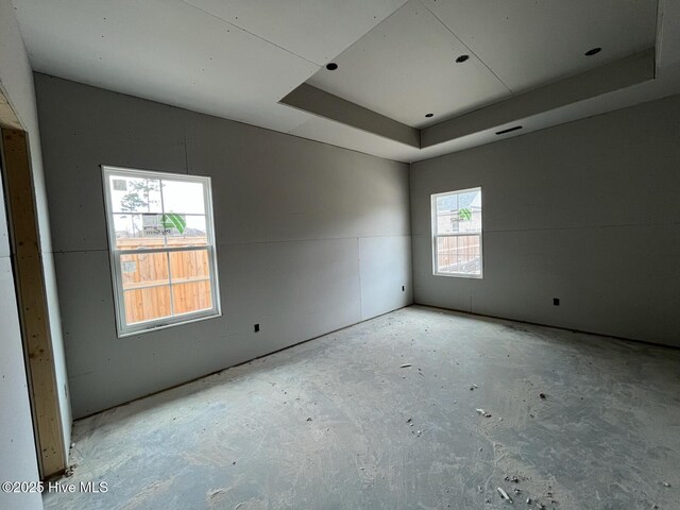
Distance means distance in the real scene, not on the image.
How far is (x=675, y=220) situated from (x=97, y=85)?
594 centimetres

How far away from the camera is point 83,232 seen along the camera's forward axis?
2344mm

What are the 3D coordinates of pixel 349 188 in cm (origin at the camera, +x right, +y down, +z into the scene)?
(14, -105, 446)

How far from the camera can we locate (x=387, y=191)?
5.12 meters

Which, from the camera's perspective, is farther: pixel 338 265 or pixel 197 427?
pixel 338 265

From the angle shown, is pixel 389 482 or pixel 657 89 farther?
pixel 657 89

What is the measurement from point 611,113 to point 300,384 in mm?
4829

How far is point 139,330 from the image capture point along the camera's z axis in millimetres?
2627

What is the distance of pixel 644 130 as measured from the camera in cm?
327

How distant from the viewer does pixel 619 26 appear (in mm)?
2352

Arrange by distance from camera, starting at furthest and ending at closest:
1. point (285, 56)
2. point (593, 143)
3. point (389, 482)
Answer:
point (593, 143)
point (285, 56)
point (389, 482)

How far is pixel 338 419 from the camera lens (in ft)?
7.29

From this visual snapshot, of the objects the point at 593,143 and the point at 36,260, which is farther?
the point at 593,143

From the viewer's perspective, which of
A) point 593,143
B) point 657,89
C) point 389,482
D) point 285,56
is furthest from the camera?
point 593,143

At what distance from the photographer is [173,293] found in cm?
286

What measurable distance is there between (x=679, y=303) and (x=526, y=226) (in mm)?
1751

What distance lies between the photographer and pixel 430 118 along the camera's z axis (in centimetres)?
412

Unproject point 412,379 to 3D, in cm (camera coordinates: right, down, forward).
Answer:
(71, 122, 277)

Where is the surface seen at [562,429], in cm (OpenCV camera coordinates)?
(157, 123, 199)

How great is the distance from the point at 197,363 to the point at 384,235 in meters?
3.45

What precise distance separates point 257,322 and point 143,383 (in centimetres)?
120

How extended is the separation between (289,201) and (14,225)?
2458mm

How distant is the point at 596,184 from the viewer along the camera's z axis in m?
3.62
